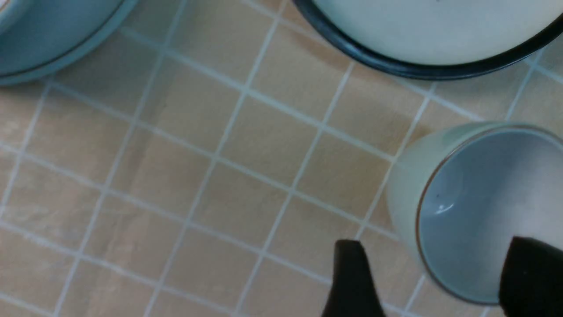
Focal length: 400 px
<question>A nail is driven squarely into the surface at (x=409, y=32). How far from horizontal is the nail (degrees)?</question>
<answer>72</answer>
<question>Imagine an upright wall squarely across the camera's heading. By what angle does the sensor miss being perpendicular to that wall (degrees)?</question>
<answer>9</answer>
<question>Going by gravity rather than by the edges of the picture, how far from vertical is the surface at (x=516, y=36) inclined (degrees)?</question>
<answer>47</answer>
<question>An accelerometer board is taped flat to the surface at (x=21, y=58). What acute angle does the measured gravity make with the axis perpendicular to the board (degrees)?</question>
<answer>9</answer>
